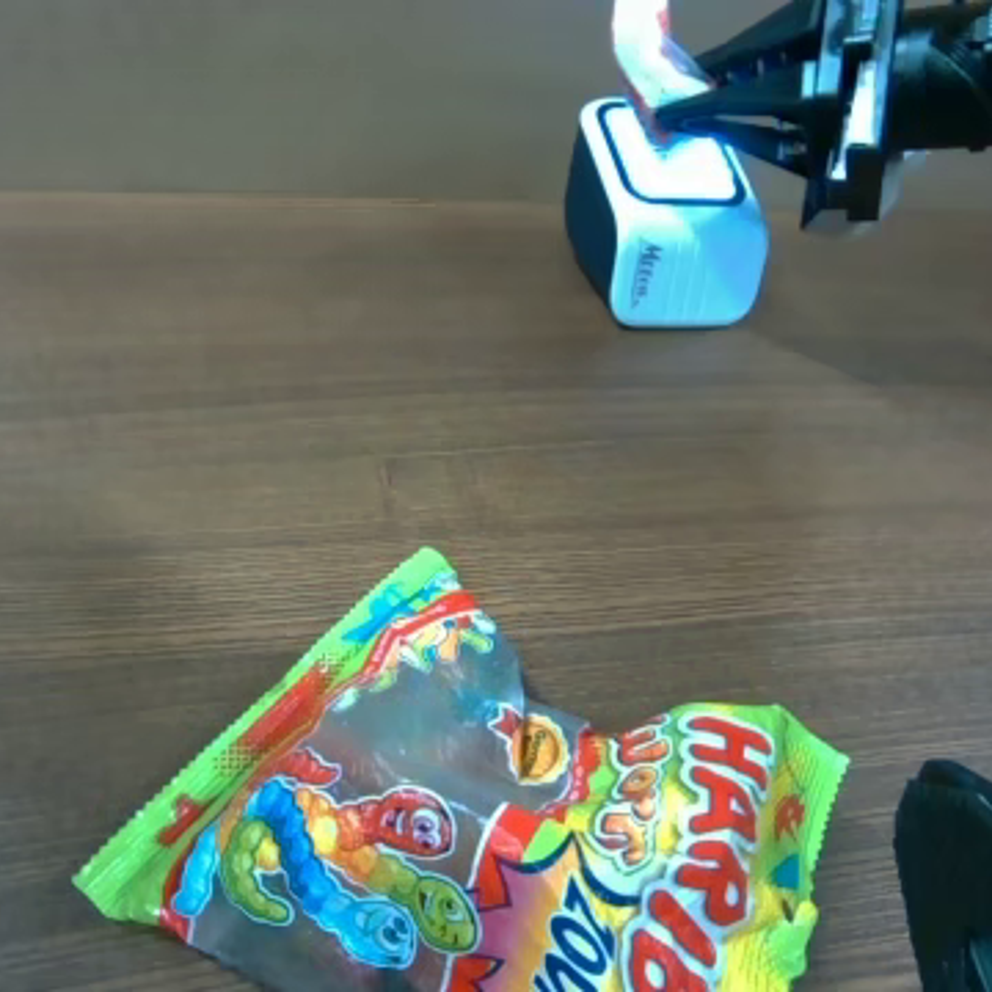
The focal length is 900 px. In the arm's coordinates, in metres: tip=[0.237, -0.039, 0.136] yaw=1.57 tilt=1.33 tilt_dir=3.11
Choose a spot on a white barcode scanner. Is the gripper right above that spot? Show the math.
White barcode scanner: at (665, 221)
Where the gripper would land: below the picture
Gap right in the picture: about 0.124 m
Gap up in the picture: about 0.397 m
Picture right, in the arm's axes = (cos(yaw), sin(yaw)) = (cos(1.57), sin(1.57)) = (0.001, 1.000)
Picture up, in the arm's axes = (-sin(yaw), cos(yaw)) = (-1.000, 0.001)
Move = gap right * picture right + gap up * picture up = 0.124 * (0.001, 1.000) + 0.397 * (-1.000, 0.001) = (-0.397, 0.124) m
Goal = tip + move = (0.237, -0.039) + (-0.397, 0.124) = (-0.160, 0.085) m
Distance to move = sqrt((-0.397)^2 + 0.124^2) = 0.416 m
Lined up (within 0.02 m)? 0.416 >= 0.02, so no
